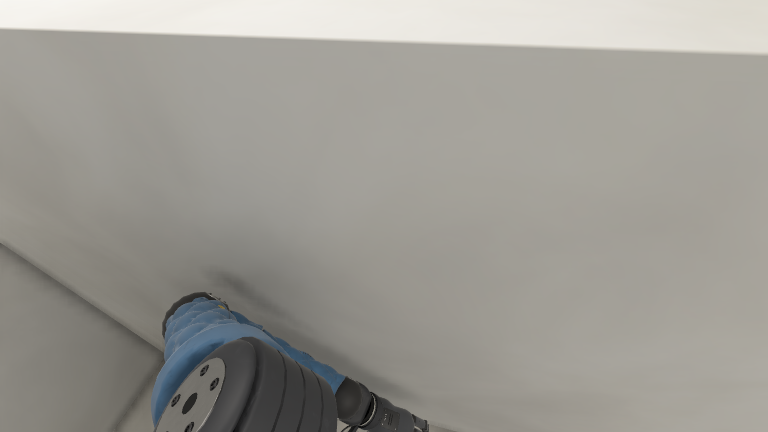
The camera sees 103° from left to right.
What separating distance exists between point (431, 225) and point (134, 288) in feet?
2.391

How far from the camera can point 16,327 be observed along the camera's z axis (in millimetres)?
727

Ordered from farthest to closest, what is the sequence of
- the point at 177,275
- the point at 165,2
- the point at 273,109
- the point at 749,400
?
1. the point at 177,275
2. the point at 749,400
3. the point at 165,2
4. the point at 273,109

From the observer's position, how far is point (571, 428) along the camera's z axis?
0.682 m

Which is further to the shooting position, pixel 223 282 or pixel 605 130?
pixel 223 282

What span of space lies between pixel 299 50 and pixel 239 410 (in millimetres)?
240

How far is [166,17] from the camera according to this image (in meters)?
0.268

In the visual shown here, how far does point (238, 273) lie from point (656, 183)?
1.766 ft

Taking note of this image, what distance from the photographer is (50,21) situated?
0.275 m

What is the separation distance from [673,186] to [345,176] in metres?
0.262

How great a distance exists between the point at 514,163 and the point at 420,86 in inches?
3.81

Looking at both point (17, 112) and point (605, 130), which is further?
point (17, 112)

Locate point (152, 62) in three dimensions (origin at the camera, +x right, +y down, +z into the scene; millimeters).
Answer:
(-193, -128, 258)

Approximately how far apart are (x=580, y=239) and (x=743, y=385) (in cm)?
36.2

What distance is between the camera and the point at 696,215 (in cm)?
24.2

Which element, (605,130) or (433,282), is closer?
(605,130)

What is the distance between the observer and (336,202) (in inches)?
12.95

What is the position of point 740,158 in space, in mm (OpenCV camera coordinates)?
(236, -38, 205)

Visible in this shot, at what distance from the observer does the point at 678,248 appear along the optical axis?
269 mm

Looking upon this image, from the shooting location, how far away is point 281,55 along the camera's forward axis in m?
0.227

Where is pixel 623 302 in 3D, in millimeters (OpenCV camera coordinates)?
(261, 94, 337)

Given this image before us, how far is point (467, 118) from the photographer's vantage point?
0.229 m

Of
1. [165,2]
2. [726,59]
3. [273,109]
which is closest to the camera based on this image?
[726,59]
